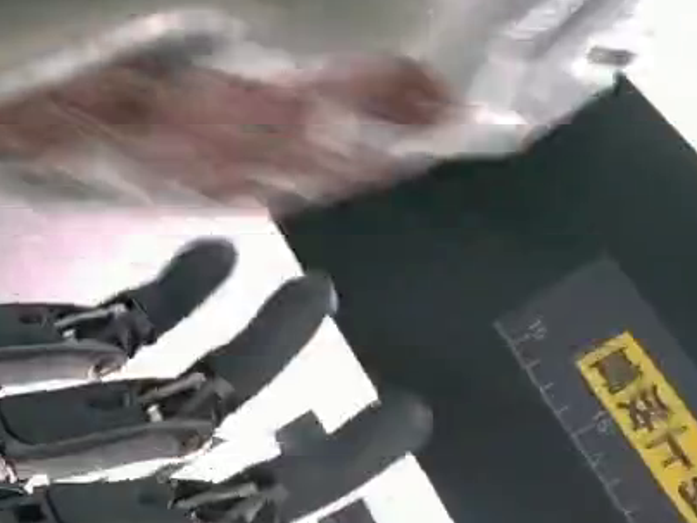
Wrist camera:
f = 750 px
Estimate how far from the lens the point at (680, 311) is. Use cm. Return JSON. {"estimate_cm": 26.7}
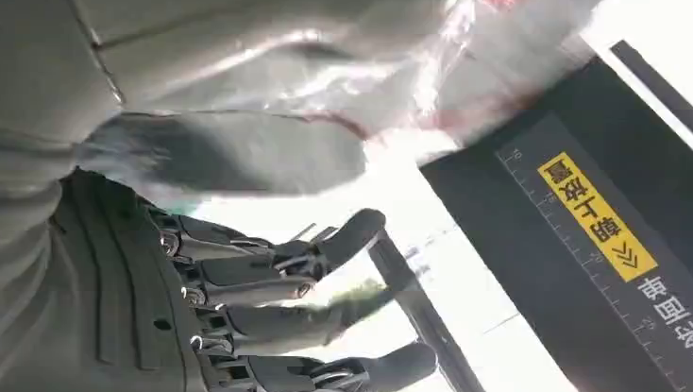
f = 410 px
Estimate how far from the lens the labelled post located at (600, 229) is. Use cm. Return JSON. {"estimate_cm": 26.5}
